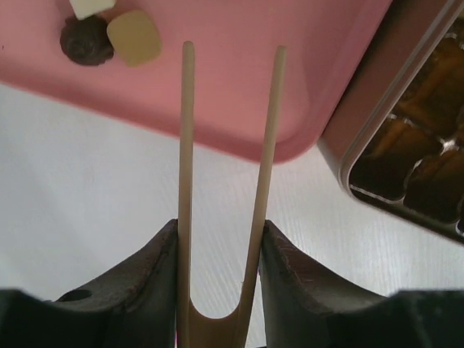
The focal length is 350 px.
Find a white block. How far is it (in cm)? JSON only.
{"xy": [84, 2], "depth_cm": 17.6}
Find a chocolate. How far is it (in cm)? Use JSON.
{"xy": [84, 41], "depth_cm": 18.5}
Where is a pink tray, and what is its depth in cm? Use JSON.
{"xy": [3, 19], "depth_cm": 19.3}
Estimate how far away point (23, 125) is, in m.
0.23
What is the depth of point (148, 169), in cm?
24.7
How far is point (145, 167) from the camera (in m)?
0.25
